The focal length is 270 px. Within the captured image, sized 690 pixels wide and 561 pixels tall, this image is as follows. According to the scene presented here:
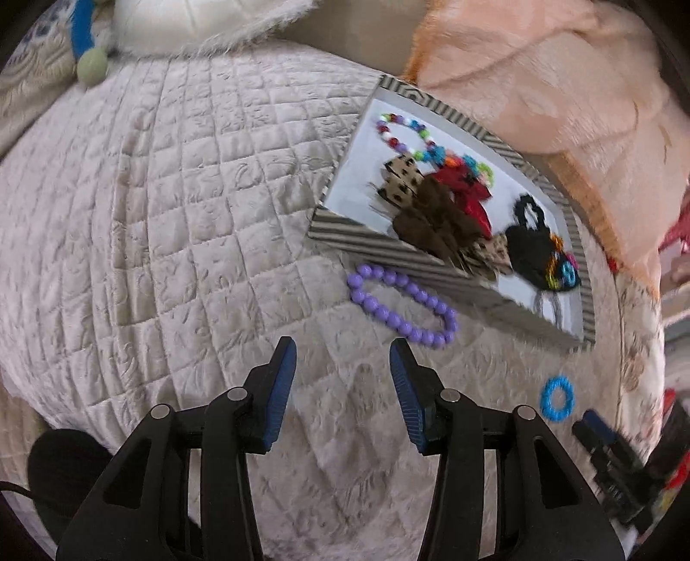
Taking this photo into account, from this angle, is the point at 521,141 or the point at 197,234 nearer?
the point at 197,234

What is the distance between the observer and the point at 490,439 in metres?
0.062

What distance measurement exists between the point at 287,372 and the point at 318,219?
0.294 ft

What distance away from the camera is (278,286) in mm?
157

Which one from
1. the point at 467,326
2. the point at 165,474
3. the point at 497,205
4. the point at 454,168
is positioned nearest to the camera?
the point at 165,474

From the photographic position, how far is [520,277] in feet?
0.741

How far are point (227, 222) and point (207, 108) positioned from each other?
147mm

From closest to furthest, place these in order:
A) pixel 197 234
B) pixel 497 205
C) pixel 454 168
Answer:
pixel 197 234 < pixel 454 168 < pixel 497 205

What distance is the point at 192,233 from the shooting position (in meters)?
0.153

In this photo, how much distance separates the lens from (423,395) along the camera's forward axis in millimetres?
78

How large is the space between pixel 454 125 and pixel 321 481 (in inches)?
14.60

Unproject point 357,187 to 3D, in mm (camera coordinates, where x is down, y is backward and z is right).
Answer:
(-75, -201, 12)

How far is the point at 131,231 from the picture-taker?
0.137 metres

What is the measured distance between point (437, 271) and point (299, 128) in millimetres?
179

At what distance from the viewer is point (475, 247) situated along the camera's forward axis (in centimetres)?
19.6

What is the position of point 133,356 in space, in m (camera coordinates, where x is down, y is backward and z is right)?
(0.042, -0.114, -0.119)

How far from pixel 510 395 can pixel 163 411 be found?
23.7 centimetres

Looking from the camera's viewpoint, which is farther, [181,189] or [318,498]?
[181,189]

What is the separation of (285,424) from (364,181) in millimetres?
184

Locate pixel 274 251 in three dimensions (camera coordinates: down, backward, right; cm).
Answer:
(-2.0, -16.5, -4.3)

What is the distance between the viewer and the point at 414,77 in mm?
324

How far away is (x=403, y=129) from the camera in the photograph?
0.250m

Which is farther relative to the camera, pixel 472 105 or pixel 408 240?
pixel 472 105
